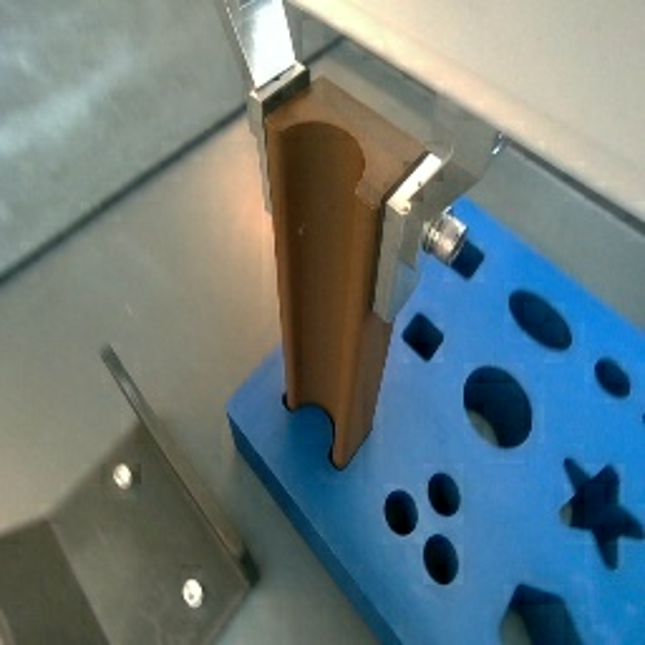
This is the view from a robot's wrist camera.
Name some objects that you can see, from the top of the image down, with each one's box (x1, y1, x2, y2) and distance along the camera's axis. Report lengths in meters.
- blue shape sorting board: [229, 199, 645, 645]; 0.220 m
- black metal bracket: [0, 348, 257, 645]; 0.240 m

